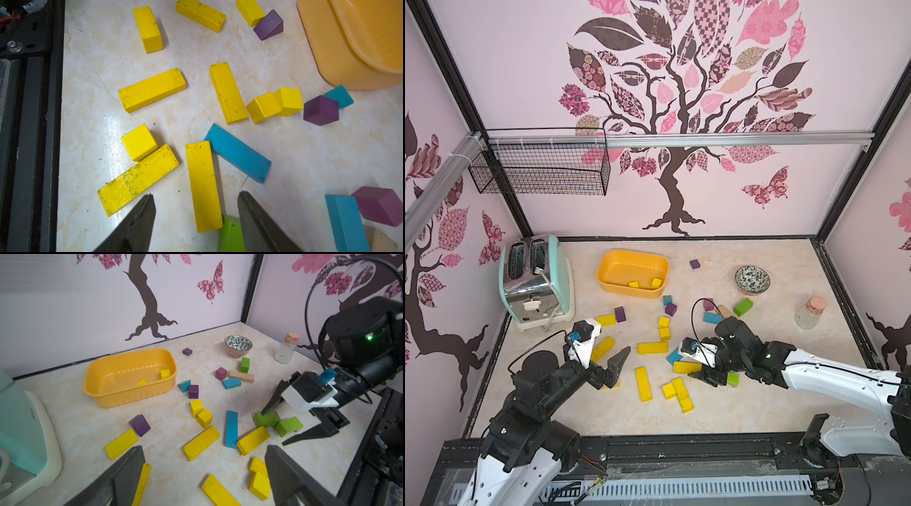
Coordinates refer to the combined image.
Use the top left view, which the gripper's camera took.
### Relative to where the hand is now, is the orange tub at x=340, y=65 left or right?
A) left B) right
B

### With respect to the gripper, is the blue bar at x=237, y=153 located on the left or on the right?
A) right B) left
A

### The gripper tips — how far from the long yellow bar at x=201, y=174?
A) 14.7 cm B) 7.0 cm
B

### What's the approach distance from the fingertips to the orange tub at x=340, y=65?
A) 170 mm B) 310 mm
A

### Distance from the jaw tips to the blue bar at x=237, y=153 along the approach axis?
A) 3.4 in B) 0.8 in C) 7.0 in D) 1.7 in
A

